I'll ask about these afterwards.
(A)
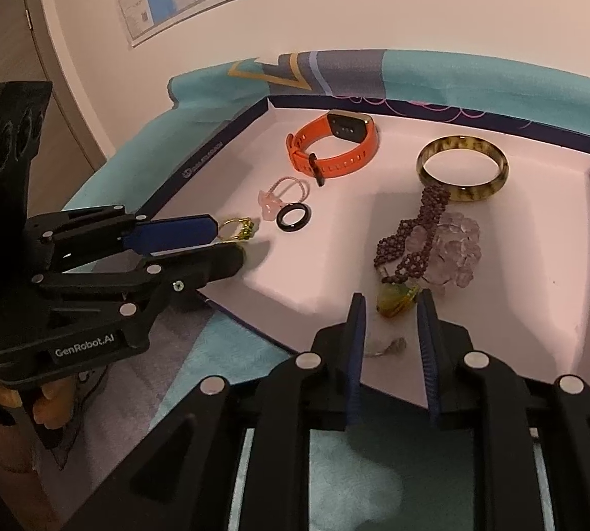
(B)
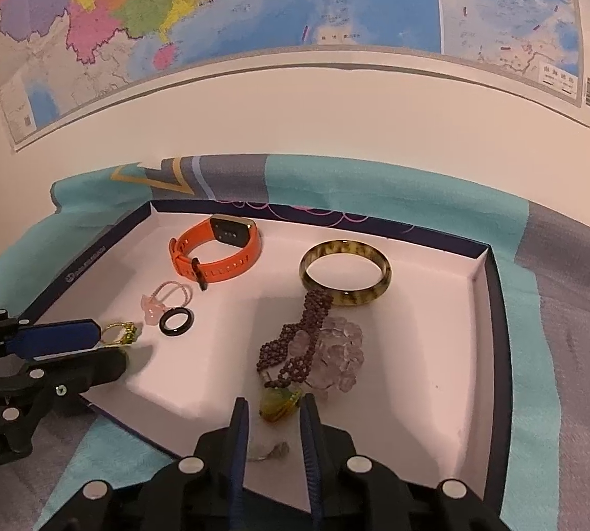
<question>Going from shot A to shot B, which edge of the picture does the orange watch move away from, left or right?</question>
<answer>Right</answer>
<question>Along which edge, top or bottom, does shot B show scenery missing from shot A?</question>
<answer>Top</answer>
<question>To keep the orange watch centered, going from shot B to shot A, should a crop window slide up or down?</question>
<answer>Up</answer>
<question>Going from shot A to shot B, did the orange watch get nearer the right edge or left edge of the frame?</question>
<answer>Left edge</answer>
